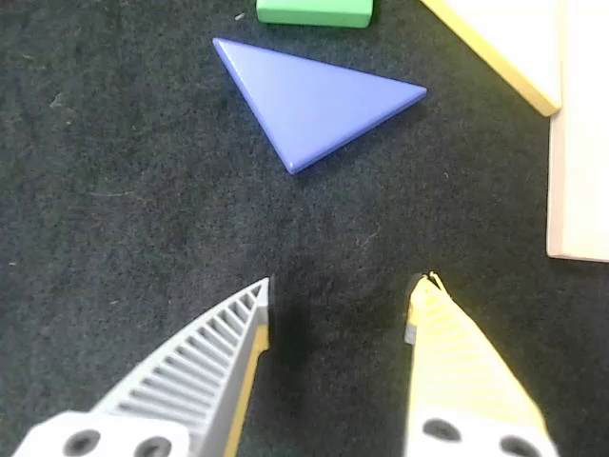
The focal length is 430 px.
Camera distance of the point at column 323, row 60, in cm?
About 14.3 cm.
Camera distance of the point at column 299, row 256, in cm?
About 13.7 cm.
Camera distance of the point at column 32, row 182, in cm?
About 14.1 cm.
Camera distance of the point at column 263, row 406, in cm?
About 13.4 cm.
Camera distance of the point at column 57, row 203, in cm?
About 14.1 cm.
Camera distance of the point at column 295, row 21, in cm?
About 13.8 cm.
